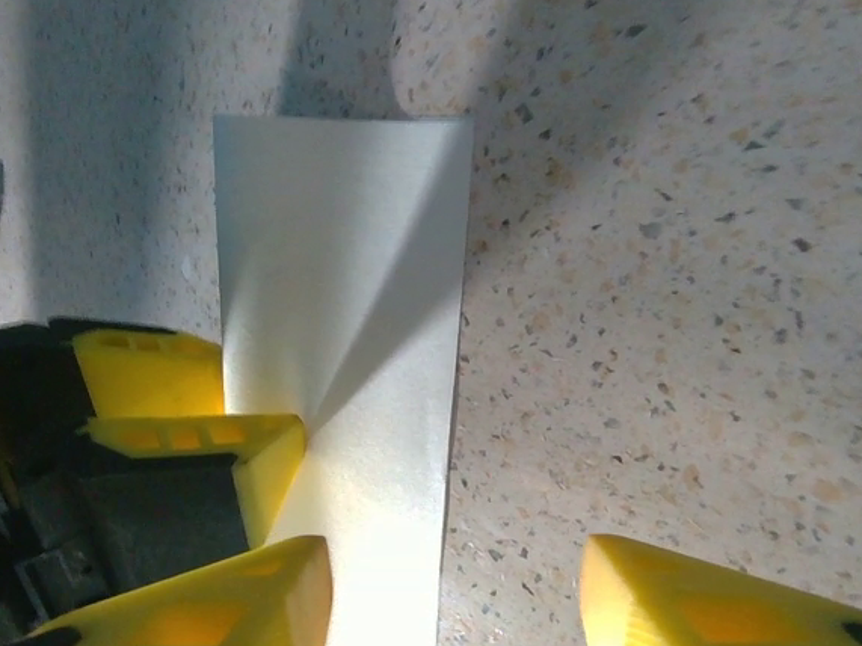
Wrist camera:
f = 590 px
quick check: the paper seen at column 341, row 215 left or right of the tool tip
Left, as far as I can tell.
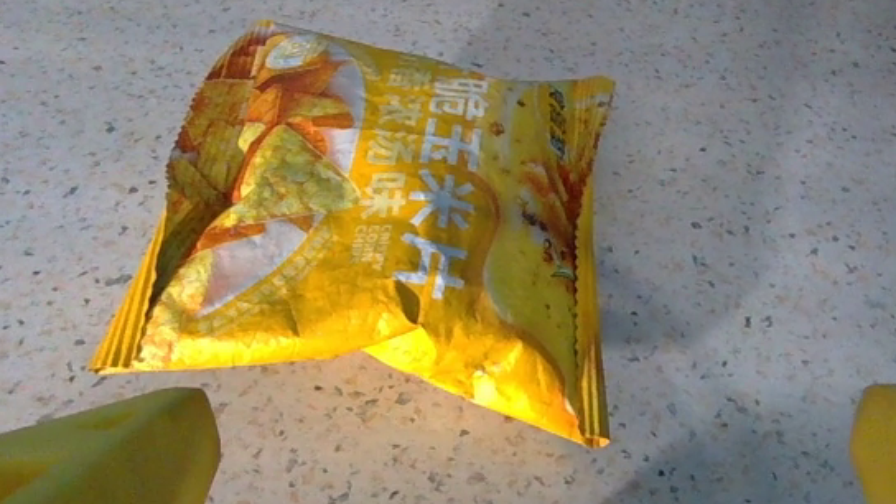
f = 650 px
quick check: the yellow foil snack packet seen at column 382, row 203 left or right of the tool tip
Left, as far as I can tell.
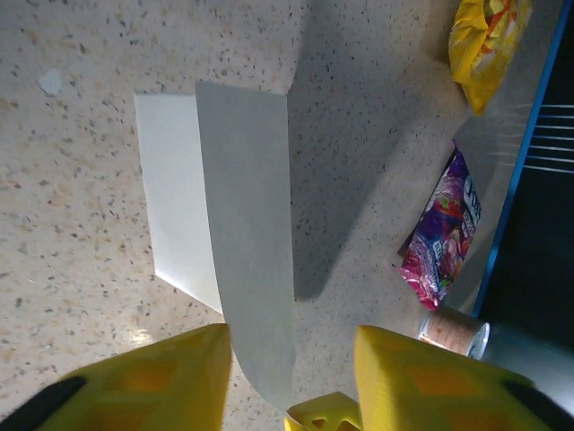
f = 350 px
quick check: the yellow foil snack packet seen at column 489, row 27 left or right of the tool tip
Right, as far as I can tell.
